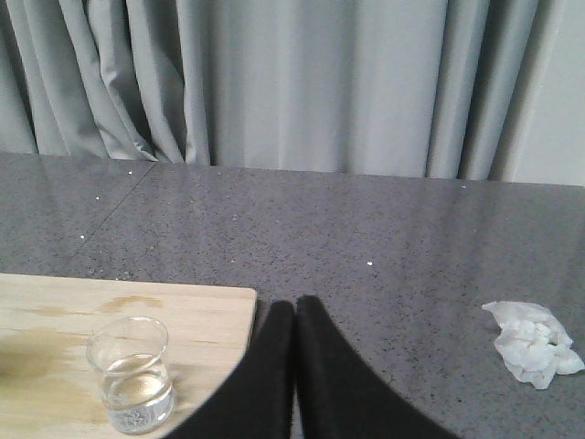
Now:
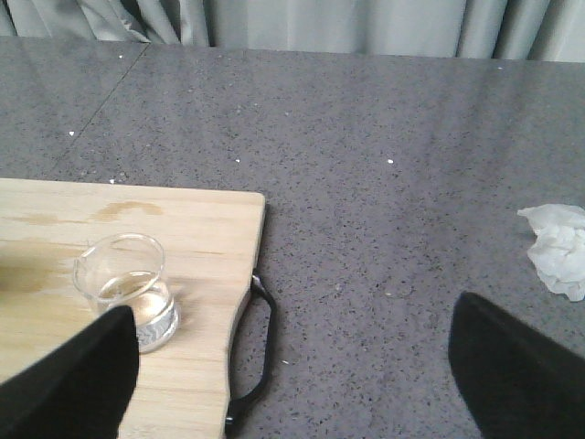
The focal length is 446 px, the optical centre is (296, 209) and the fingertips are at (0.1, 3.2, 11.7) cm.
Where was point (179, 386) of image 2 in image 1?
out of view
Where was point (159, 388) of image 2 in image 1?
out of view
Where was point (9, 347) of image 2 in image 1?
[14, 428]
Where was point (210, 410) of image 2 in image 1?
out of view
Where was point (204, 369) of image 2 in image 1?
out of view
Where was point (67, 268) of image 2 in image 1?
[72, 355]
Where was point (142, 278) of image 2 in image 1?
[145, 360]
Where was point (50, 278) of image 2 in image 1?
[56, 364]
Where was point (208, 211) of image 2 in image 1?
[205, 305]
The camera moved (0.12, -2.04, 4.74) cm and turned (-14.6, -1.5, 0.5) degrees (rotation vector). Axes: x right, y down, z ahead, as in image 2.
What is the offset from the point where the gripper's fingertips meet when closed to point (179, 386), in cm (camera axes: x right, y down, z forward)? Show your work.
Same point in image 1: out of view, so can't triangulate
Estimated depth ≈ 26.2 cm
Right of the camera ≈ -6.8 cm
Down from the camera ≈ 10.2 cm
Offset = (right, down, depth) - fingertips = (-6.8, 10.2, 26.2) - (0.1, 3.2, 11.7) = (-6.9, 7.0, 14.5) cm
Between the fingers? no
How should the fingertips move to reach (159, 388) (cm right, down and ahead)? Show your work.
Same point in image 1: out of view, so can't triangulate
Estimated depth ≈ 26.1 cm
Right of the camera ≈ -7.9 cm
Down from the camera ≈ 10.3 cm
Offset = (right, down, depth) - fingertips = (-7.9, 10.3, 26.1) - (0.1, 3.2, 11.7) = (-8.0, 7.1, 14.4) cm
Between the fingers? no
